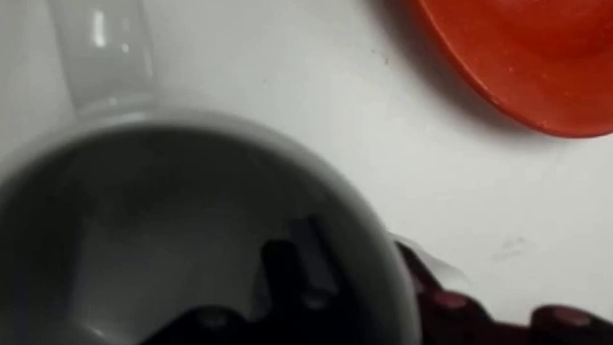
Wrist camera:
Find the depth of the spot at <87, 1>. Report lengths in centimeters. That's 20.0 centimeters.
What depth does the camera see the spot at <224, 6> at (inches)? 9.1 inches or so.
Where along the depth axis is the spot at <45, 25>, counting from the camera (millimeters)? Looks like 195 millimeters.
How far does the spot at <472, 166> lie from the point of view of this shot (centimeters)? Depth: 30.8 centimeters.
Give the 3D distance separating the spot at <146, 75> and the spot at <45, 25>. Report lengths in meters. They're about 0.034 meters apart.
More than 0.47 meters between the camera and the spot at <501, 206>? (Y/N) N
